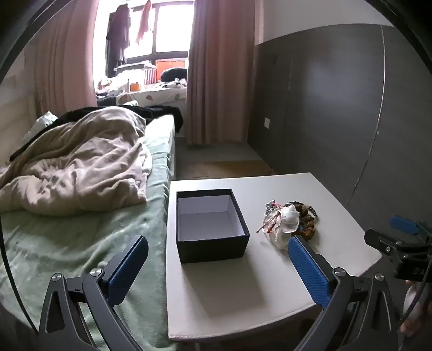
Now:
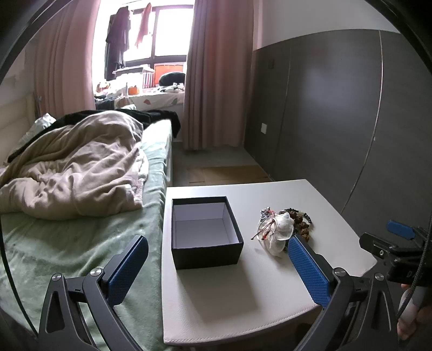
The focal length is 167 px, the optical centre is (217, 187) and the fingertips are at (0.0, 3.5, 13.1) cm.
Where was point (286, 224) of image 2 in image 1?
[291, 216]
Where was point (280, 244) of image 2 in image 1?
[286, 237]
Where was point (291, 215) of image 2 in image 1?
[296, 207]
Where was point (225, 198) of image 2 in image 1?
[230, 191]
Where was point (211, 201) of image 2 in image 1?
[216, 194]
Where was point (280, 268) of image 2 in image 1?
[286, 262]
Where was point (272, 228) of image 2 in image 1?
[278, 221]
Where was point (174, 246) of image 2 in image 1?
[179, 238]
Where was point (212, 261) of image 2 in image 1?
[217, 254]
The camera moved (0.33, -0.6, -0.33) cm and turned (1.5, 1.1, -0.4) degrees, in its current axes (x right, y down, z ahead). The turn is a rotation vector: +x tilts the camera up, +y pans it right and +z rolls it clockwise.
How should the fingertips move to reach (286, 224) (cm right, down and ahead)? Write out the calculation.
Same point in image 1: (291, 216)
Lens distortion: small
Without the rotation = (291, 216) rotated by (-1.5, -1.1, 0.4) degrees = (287, 221)
Parallax in y = 221 − 224 = -3 px, too small to triangulate
Estimated depth ≈ 27.2 cm
Right of the camera ≈ 12.2 cm
Down from the camera ≈ 6.5 cm
From the fingertips = (right, down, depth) − fingertips = (12.2, 6.5, 27.2) − (0.0, 3.5, 13.1) = (12.2, 3.0, 14.1) cm
If I closed now, would that point be between the fingertips? no
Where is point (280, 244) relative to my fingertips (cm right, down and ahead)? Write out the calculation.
Same point in image 1: (286, 237)
Lens distortion: small
Without the rotation = (286, 237) rotated by (-1.5, -1.1, 0.4) degrees = (282, 242)
Parallax in x = 282 − 280 = 2 px, too small to triangulate
Estimated depth ≈ 26.5 cm
Right of the camera ≈ 11.2 cm
Down from the camera ≈ 10.0 cm
From the fingertips = (right, down, depth) − fingertips = (11.2, 10.0, 26.5) − (0.0, 3.5, 13.1) = (11.2, 6.5, 13.4) cm
If I closed now, would that point be between the fingertips? no
